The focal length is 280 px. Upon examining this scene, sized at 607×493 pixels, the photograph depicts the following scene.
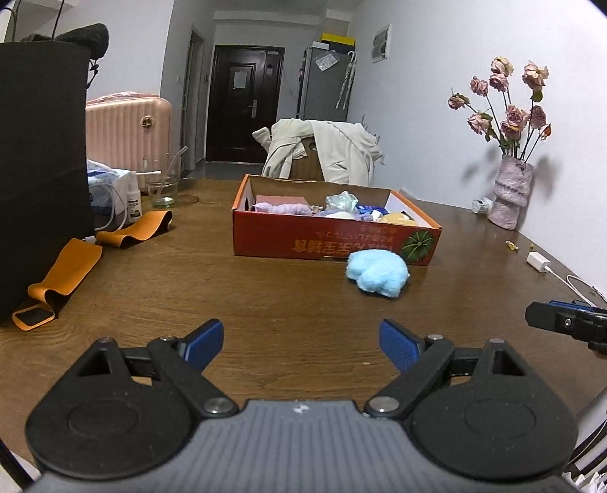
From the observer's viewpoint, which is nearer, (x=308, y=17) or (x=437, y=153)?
(x=437, y=153)

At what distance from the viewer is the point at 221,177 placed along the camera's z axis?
3.72 metres

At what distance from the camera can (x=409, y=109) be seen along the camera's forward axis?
1.59m

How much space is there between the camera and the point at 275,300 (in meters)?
0.33

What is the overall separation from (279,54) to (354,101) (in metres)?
2.24

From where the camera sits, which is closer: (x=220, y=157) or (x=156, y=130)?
(x=156, y=130)

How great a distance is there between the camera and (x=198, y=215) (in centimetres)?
53.2

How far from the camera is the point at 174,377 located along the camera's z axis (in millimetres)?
70

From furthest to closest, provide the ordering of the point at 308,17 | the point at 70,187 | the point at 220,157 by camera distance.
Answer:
the point at 220,157, the point at 308,17, the point at 70,187

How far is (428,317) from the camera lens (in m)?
0.33

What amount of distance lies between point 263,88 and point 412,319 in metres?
4.82

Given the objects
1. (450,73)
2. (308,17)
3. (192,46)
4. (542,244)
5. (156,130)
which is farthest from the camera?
(308,17)

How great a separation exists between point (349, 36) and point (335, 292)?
3.79 m

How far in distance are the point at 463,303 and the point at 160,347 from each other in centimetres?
40.1

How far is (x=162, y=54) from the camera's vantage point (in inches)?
78.09

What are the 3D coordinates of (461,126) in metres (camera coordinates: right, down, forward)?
(0.757, -0.607, 1.100)

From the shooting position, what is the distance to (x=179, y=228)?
1.544 feet

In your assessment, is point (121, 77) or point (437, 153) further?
point (121, 77)

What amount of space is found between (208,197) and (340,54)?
2.93m

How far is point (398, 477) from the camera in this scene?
0.119 feet

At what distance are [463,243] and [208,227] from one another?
0.55 m

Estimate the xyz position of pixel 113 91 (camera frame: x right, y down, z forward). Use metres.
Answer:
(-1.910, -1.633, 2.036)

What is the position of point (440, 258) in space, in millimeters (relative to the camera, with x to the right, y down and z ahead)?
(262, 8, 496)
